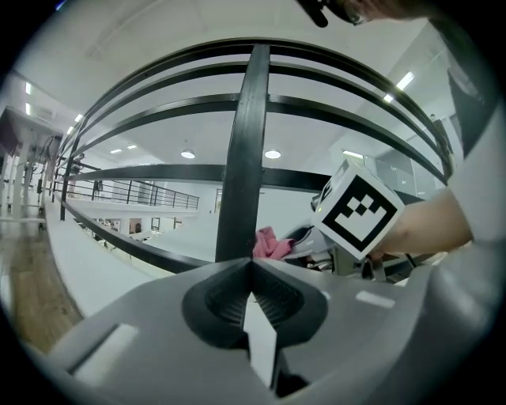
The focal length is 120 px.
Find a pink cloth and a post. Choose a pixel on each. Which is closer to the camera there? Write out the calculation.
Pink cloth: pixel (278, 252), depth ~ 15.5 cm
Post: pixel (243, 171), depth ~ 18.2 cm
Comparison: 15.5 < 18.2
Answer: pink cloth
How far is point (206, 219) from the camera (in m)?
1.62
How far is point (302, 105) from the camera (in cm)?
20.3
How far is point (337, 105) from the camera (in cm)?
159.7
